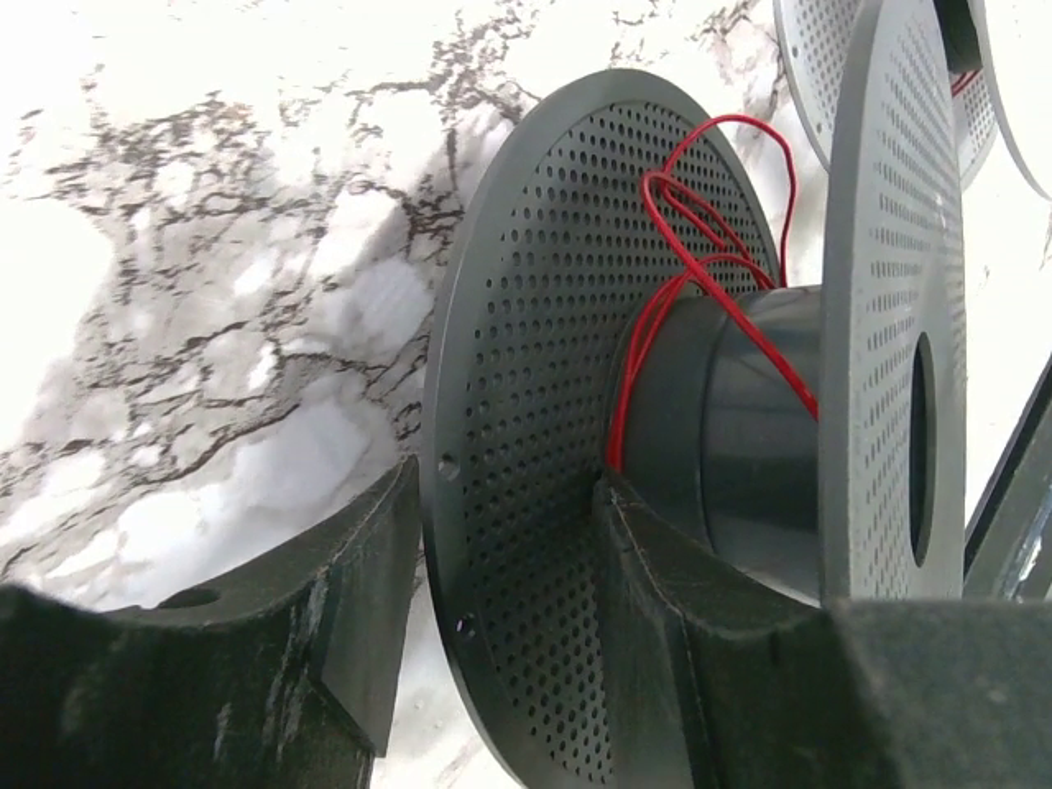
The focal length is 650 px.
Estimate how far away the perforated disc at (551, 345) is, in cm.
15.5
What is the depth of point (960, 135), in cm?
30.8
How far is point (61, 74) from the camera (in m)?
0.124
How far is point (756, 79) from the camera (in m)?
0.229
